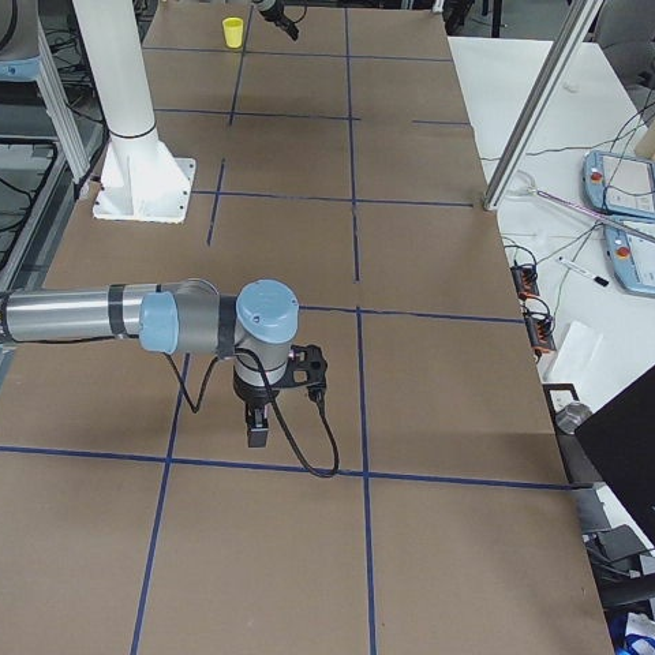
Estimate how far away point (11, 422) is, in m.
1.070
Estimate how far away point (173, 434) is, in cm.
105.8
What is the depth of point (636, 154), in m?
1.742
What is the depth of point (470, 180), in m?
1.522
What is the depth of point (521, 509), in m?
0.970
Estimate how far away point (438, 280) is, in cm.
130.2
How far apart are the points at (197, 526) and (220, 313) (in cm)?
53.0
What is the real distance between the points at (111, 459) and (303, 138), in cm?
115.8
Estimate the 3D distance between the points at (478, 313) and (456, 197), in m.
0.423
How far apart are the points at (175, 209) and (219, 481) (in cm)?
77.4
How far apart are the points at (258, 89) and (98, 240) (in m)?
0.859
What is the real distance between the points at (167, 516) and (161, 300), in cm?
53.0
